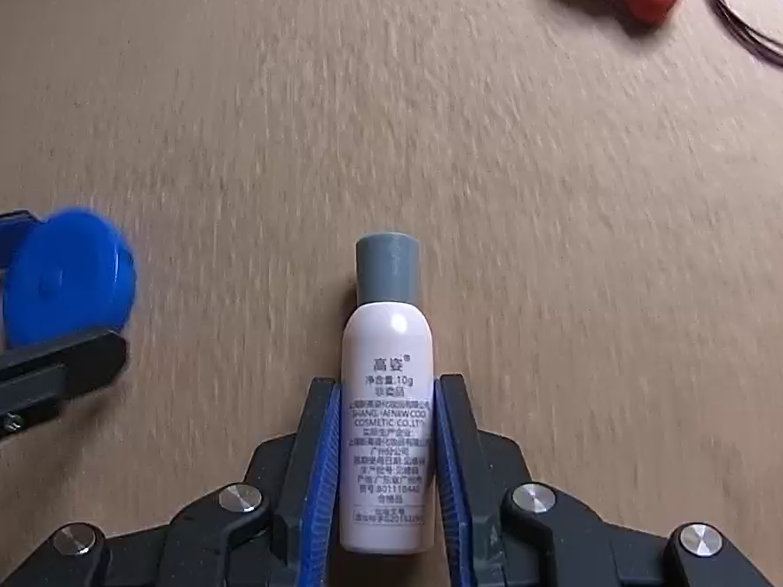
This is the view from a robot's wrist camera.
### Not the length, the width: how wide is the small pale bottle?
1.8 cm.

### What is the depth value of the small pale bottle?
10.4 cm.

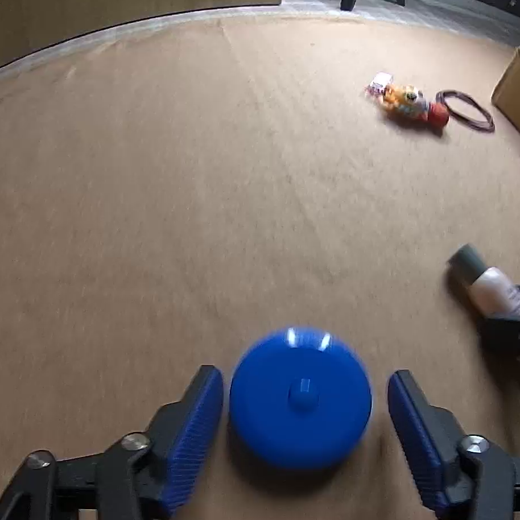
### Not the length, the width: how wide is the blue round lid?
4.7 cm.

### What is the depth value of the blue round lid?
10.8 cm.

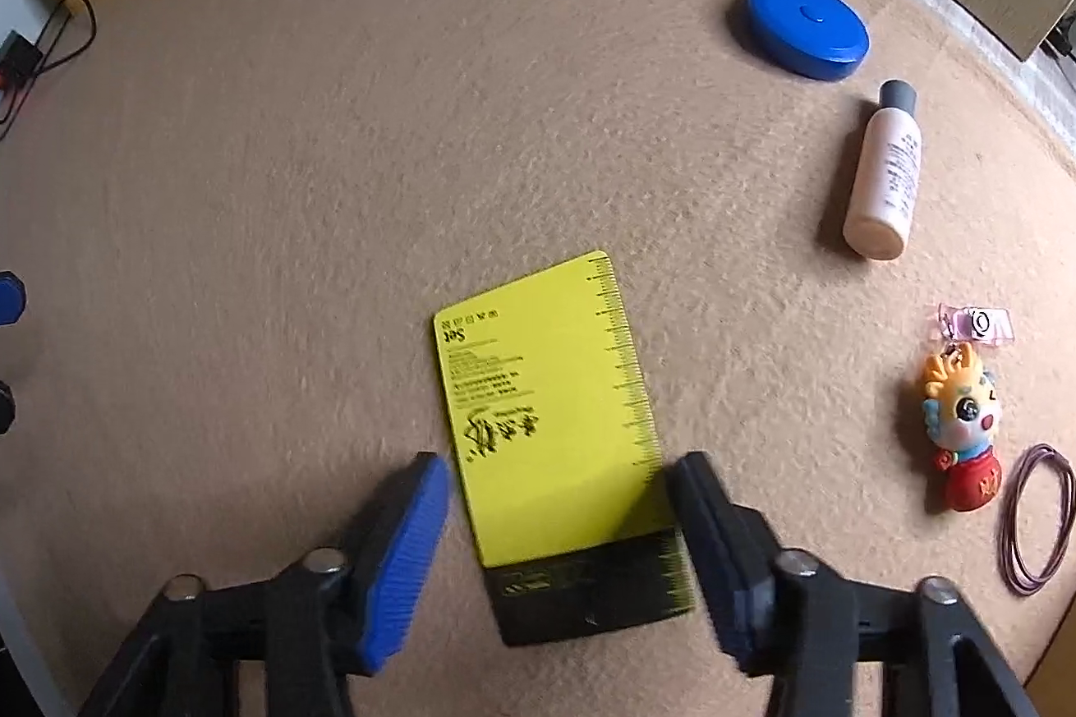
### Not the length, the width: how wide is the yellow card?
5.0 cm.

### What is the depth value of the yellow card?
12.5 cm.

